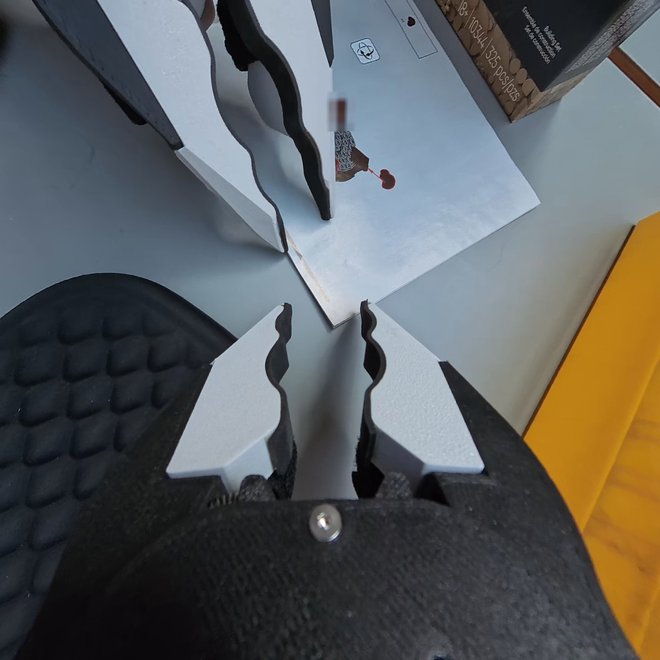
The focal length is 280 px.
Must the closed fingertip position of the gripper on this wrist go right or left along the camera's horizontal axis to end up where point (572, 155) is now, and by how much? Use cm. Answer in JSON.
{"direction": "right", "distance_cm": 18.6}

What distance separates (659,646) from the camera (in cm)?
8.0

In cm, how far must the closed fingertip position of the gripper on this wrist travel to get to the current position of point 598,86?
29.6

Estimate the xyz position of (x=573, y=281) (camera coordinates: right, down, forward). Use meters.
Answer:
(0.172, -0.034, 0.195)

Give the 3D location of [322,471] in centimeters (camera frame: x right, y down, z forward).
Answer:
(-0.4, 7.5, 14.8)

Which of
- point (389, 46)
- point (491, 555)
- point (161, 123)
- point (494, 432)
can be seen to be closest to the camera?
point (491, 555)

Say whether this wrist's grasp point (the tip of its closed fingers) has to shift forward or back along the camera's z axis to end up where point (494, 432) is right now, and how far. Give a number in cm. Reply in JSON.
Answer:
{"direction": "back", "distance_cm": 8.3}

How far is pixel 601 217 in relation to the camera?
0.682ft

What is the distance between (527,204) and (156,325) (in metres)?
0.245

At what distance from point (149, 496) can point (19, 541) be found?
0.104m

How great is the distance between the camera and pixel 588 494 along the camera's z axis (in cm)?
12.1

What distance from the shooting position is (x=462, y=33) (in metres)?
0.200

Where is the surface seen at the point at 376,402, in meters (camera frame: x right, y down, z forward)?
(0.013, 0.021, 0.079)

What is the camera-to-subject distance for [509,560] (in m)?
0.045

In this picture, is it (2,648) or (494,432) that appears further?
(2,648)

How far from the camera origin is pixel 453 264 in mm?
179

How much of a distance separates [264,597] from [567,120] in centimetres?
32.9

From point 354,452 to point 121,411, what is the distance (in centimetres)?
11.3

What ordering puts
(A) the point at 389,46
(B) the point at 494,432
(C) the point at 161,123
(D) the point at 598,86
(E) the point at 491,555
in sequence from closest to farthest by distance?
(E) the point at 491,555, (B) the point at 494,432, (C) the point at 161,123, (A) the point at 389,46, (D) the point at 598,86

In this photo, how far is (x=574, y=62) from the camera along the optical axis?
16.4cm

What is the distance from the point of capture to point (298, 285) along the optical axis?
15.9cm

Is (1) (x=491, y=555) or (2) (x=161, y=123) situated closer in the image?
(1) (x=491, y=555)

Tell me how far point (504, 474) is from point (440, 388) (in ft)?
0.089

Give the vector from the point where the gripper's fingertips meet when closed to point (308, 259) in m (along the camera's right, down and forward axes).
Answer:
(-0.011, -0.028, 0.008)

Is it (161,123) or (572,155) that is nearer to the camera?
(161,123)

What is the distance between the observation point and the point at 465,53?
20.5 centimetres

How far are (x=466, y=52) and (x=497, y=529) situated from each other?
295 mm
